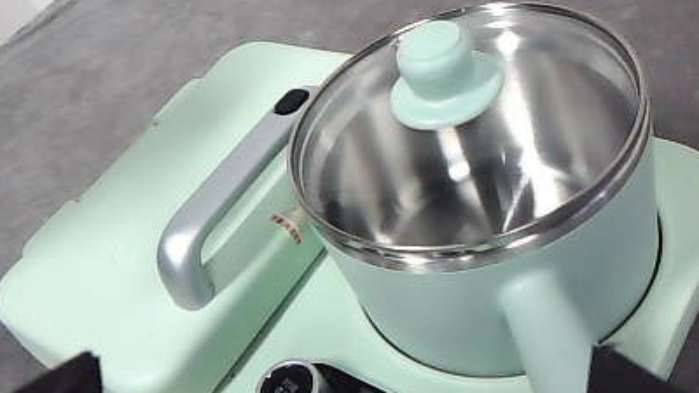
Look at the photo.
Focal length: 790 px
[request] Should the lid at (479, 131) go down or up in the frame in order to reach the curved silver handle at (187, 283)?
[reply] Down.
[request] Horizontally, relative to the curved silver handle, is the lid left or right in the picture?
[reply] Right.
[request] Is the lid over 240mm across?
[reply] Nope.
